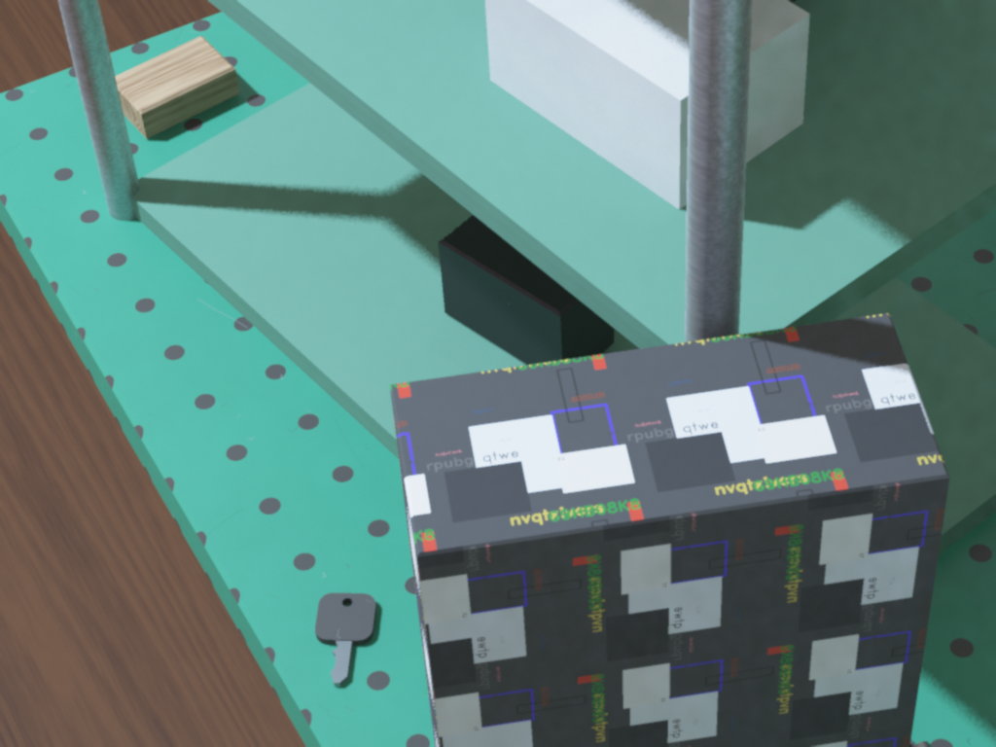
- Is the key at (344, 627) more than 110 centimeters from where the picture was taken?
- nope
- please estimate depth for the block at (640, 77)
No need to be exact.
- about 71 centimeters
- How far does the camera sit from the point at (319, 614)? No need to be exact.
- about 87 centimeters
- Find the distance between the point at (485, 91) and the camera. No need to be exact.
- about 78 centimeters
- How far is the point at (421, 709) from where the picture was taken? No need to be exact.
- about 84 centimeters
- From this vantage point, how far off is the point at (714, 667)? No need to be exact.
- about 67 centimeters
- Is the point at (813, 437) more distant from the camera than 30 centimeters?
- yep
